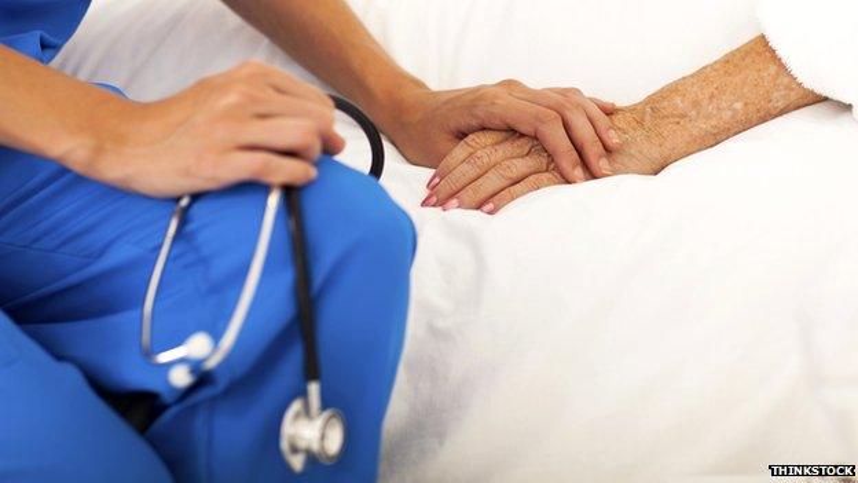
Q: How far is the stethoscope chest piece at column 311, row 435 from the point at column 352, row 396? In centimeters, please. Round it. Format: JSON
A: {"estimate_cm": 11}
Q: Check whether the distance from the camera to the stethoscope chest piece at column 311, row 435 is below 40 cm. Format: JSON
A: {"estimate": false}
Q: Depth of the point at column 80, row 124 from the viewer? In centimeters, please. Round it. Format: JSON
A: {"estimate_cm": 96}
